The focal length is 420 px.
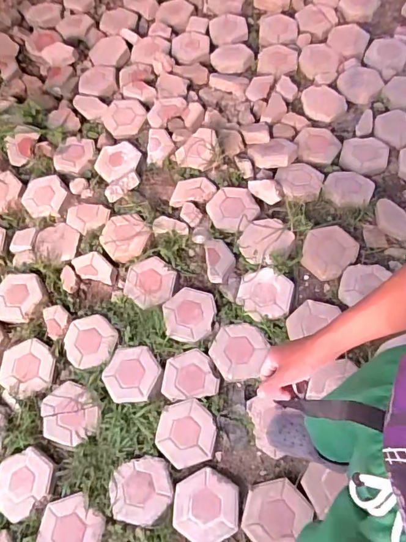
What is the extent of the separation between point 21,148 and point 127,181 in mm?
560

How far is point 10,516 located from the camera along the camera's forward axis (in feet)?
4.353

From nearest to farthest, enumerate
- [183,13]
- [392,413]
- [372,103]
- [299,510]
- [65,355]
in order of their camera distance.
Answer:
[392,413], [299,510], [65,355], [372,103], [183,13]

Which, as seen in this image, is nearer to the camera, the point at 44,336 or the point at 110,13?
the point at 44,336

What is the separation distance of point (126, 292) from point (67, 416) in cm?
49.2

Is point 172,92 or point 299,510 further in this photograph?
point 172,92

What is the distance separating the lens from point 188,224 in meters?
1.743

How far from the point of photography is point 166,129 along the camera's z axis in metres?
1.937

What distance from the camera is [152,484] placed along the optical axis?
4.415 feet

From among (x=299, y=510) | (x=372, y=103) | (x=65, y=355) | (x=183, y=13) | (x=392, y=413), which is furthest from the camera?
(x=183, y=13)

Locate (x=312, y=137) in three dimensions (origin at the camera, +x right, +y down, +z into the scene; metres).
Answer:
(0.499, -0.611, 1.923)

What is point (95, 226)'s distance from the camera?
69.21 inches

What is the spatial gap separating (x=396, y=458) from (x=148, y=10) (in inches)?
94.85

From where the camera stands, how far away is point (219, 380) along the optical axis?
146.2 cm

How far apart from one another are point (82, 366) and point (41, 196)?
2.581 feet

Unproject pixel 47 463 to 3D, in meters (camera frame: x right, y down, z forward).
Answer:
(-0.515, 0.636, 1.392)

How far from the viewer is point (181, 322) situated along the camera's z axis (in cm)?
156.5

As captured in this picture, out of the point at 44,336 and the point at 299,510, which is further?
the point at 44,336

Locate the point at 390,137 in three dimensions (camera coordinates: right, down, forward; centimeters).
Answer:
(85.6, -61.0, 192.1)

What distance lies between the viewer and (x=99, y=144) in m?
1.922

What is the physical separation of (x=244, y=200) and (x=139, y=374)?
819mm

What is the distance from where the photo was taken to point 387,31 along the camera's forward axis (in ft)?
7.204

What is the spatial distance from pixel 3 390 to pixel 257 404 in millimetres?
895
